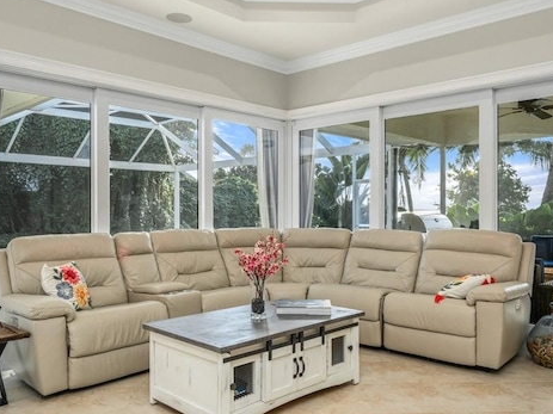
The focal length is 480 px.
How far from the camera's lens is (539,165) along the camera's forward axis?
3961 mm

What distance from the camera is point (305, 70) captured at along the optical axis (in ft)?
18.1

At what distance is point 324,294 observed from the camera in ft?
14.0

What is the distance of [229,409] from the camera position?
2430 millimetres

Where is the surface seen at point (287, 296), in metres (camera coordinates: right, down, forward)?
(0.10, 0.82, 4.33)

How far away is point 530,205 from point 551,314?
2.98 ft

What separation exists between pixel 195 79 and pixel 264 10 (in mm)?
1006

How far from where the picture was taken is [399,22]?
4358 millimetres

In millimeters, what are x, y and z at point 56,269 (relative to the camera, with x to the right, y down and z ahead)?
(-1555, 442, 3435)

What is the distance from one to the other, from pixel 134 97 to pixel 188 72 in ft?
2.00

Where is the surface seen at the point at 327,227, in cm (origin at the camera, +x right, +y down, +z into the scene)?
(60, 24, 551)

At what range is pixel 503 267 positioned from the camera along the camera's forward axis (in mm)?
3722

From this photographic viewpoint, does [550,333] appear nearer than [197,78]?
Yes

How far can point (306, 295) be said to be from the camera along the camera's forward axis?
4403 millimetres

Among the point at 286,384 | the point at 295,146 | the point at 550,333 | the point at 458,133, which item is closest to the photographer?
the point at 286,384

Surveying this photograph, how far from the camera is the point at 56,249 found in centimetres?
359

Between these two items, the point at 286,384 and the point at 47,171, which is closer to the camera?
the point at 286,384

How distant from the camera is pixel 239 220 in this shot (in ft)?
17.6

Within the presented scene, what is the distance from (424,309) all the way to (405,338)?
30cm

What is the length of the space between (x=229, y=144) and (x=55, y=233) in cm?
205

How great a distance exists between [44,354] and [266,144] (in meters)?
3.44

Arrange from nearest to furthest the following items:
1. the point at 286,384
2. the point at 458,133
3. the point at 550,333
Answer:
1. the point at 286,384
2. the point at 550,333
3. the point at 458,133
